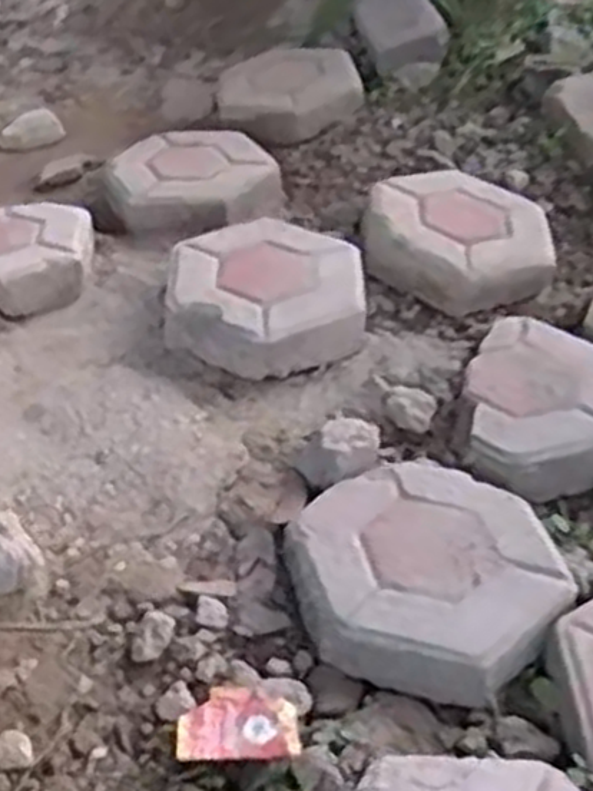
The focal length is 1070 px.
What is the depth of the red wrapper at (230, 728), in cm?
75.9
